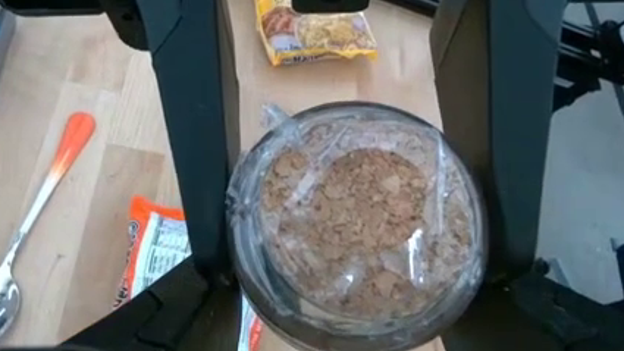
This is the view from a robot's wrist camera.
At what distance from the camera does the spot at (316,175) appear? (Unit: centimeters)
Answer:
Roughly 6.7 cm from the viewpoint.
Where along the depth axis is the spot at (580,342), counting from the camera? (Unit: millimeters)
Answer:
Around 60 mm.
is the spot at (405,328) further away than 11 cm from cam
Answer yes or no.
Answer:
No
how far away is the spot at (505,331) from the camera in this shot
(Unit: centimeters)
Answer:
7.4 cm or so.
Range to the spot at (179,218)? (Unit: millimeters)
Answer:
It's 352 mm away.
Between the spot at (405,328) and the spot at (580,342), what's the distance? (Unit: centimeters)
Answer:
approx 2.1 cm
